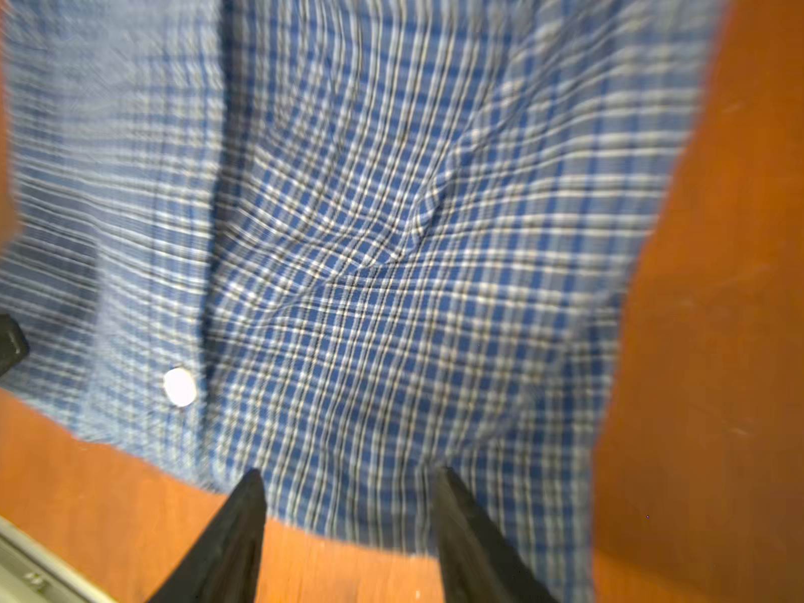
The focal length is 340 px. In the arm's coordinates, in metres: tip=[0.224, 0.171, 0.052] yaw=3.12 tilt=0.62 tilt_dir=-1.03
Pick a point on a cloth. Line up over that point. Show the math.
Cloth: pixel (339, 199)
Where the gripper would land: (377, 452)
Error right in the image ≈ -0.013 m
Error up in the image ≈ 0.085 m
Image right, in the arm's axes = (cos(yaw), sin(yaw)) = (cos(3.12), sin(3.12)) = (-1.000, 0.022)
Image up, in the arm's axes = (-sin(yaw), cos(yaw)) = (-0.022, -1.000)
Move = error right × image right + error up × image up = -0.013 × (-1.000, 0.022) + 0.085 × (-0.022, -1.000) = (0.011, -0.085) m
New position = tip + move = (0.224, 0.171) + (0.011, -0.085) = (0.235, 0.086) m
Length of the move = √(0.011² + (-0.085)²) = 0.086 m
Already lined up (within 0.02 m)? 0.086 ≥ 0.02, so no
